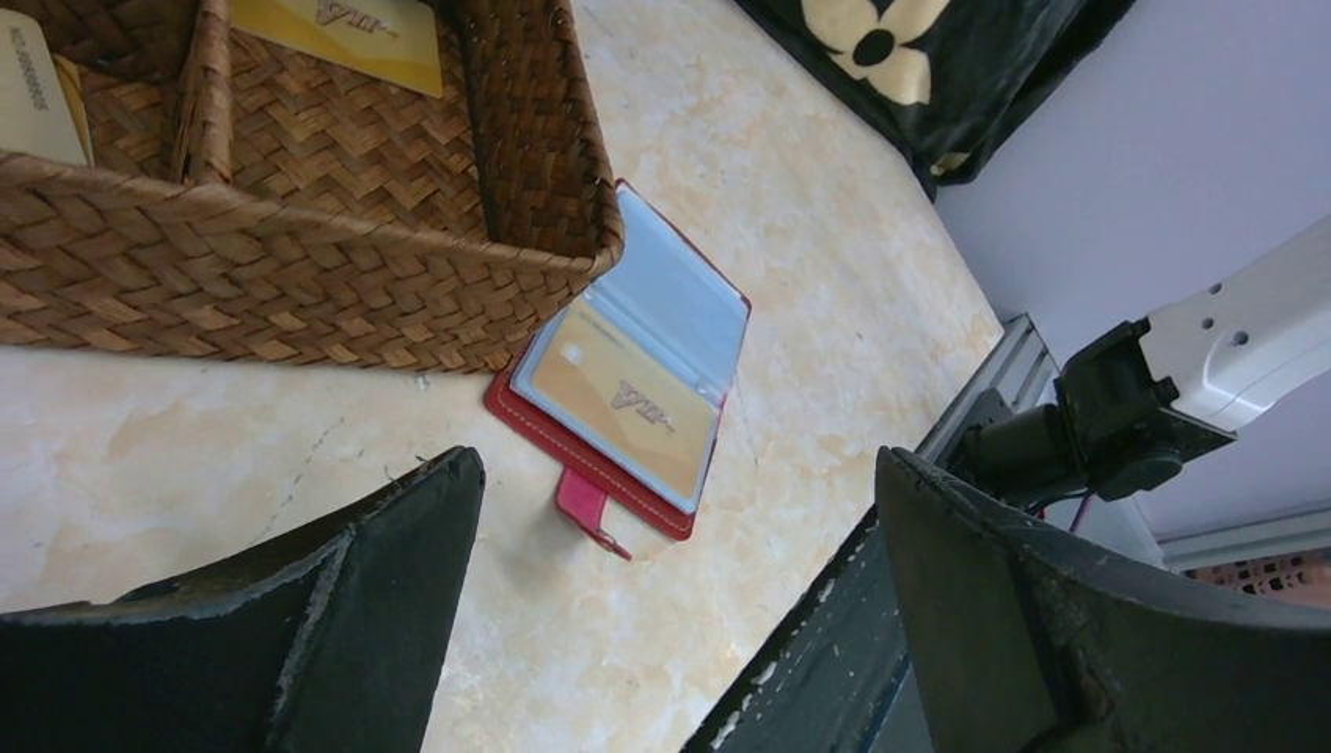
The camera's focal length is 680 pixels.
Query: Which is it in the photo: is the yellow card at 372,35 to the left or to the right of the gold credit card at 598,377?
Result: left
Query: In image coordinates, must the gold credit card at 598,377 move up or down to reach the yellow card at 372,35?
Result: up
